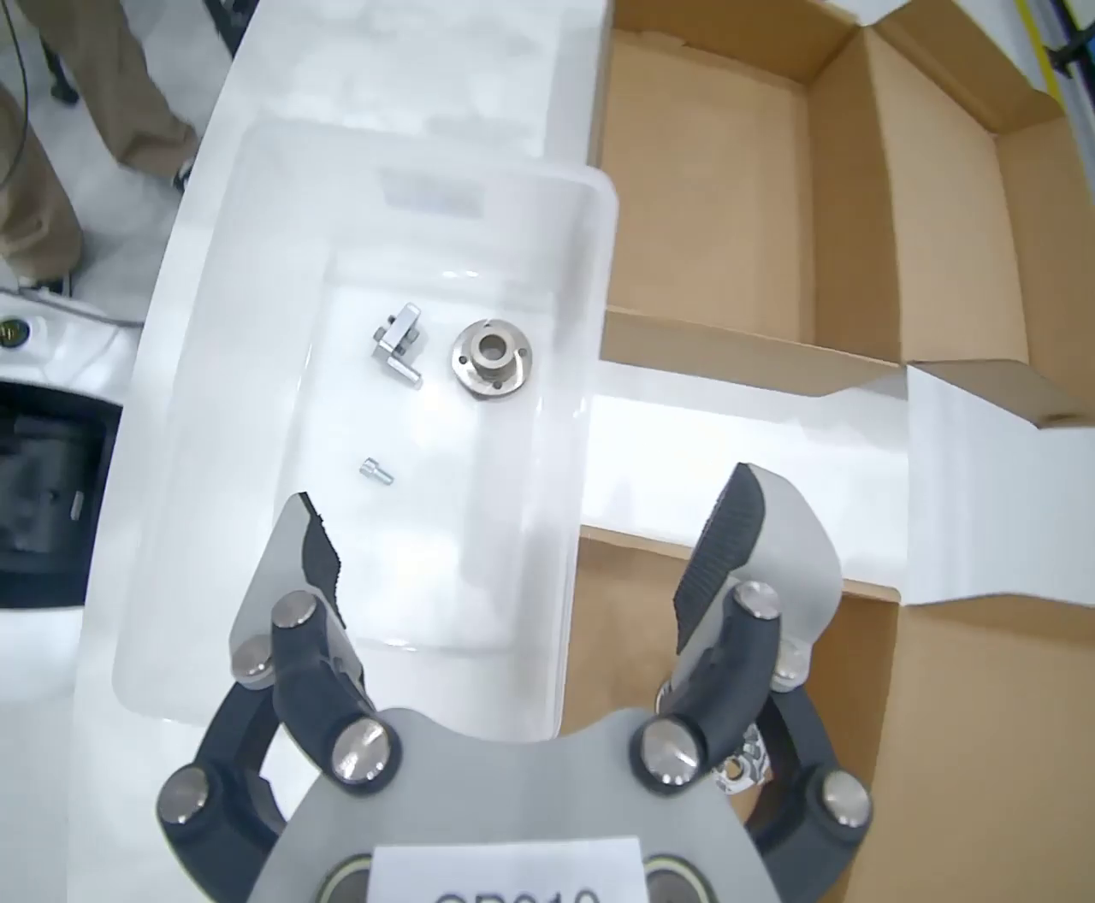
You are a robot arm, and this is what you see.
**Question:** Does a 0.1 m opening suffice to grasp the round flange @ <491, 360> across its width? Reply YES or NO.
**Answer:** YES.

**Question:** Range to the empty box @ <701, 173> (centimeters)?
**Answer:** ~33.8 cm.

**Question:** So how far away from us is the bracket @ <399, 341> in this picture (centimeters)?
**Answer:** ~28.5 cm.

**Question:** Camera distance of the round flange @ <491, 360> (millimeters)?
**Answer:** ~289 mm.

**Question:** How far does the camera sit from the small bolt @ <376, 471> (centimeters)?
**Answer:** ~27.0 cm.

